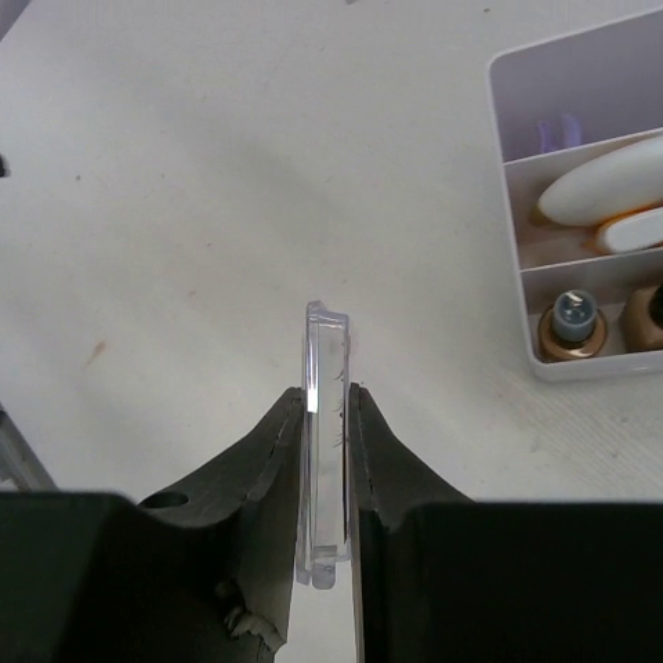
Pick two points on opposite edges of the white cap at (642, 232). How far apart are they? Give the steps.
Physical size ≈ 1.5 cm
Edges: (637, 214), (647, 246)
Size in pixels = √((647 − 637)² + (246 − 214)²) = 34 px
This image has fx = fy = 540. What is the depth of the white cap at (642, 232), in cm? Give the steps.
Depth = focal length × physical size / size in pixels = 540 × 1.5 / 34 = 23.8 cm
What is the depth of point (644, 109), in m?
0.284
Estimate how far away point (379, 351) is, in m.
0.394
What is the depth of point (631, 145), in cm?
23.4
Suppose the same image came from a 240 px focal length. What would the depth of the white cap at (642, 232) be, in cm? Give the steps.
Depth = focal length × physical size / size in pixels = 240 × 1.5 / 34 = 10.6 cm
